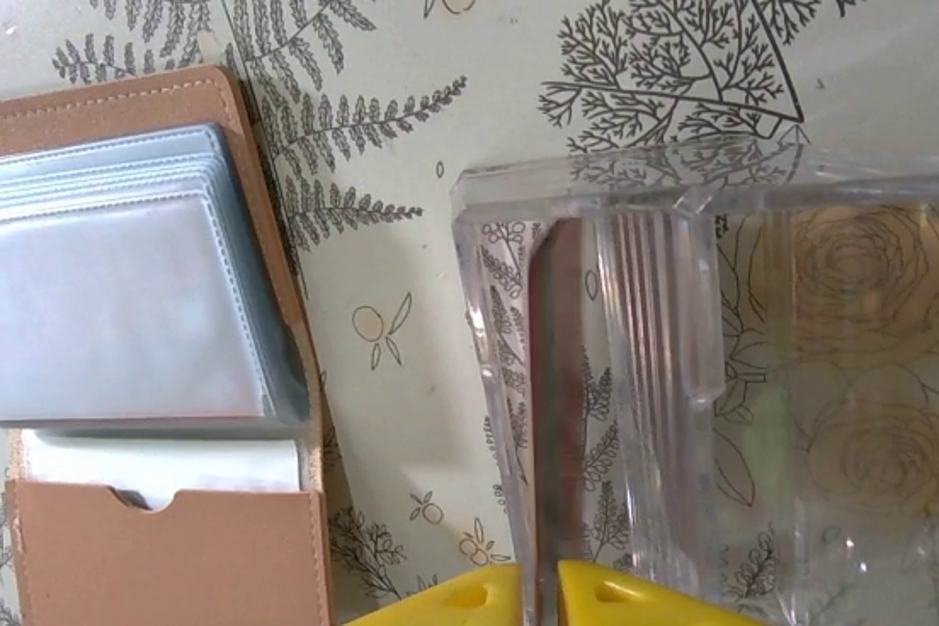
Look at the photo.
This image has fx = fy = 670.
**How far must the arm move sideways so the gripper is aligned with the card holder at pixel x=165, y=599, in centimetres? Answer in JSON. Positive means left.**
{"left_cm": 10.0}

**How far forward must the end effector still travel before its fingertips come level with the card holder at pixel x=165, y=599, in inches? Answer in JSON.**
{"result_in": 2.5}

